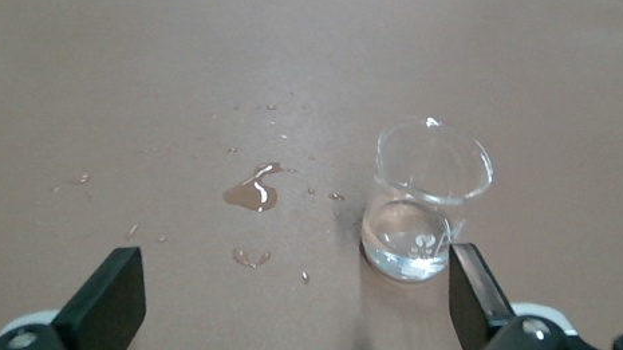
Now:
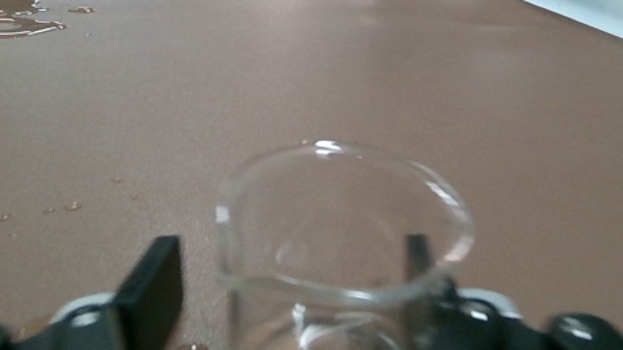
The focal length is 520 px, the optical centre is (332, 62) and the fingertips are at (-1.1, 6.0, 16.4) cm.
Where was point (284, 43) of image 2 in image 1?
out of view
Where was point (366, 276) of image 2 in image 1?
[437, 190]
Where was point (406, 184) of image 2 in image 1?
[469, 151]
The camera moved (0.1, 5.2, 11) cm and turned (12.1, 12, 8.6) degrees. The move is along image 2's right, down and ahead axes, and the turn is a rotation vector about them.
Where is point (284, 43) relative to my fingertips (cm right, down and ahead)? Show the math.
Same point in image 1: out of view, so can't triangulate
Depth ≈ 38.0 cm
Right of the camera = (x - centre x) · depth / focal length = (284 - 332) · 38.0 / 520 = -3.5 cm
Down from the camera = (y - centre y) · depth / focal length = (43 - 62) · 38.0 / 520 = -1.4 cm
Offset = (right, down, depth) - fingertips = (-3.5, -1.4, 38.0) - (-1.1, 6.0, 16.4) = (-2.4, -7.4, 21.6) cm
Would the fingertips close on that exact spot? no
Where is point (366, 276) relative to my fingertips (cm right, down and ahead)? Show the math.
Same point in image 1: (437, 190)
Lens distortion: small, but the shift is too small to rely on once the turn is undone
Depth ≈ 16.2 cm
Right of the camera = (x - centre x) · depth / focal length = (366 - 332) · 16.2 / 520 = 1.1 cm
Down from the camera = (y - centre y) · depth / focal length = (276 - 62) · 16.2 / 520 = 6.7 cm
Offset = (right, down, depth) - fingertips = (1.1, 6.7, 16.2) - (-1.1, 6.0, 16.4) = (2.2, 0.7, -0.2) cm
Would the fingertips close on that exact spot? maybe
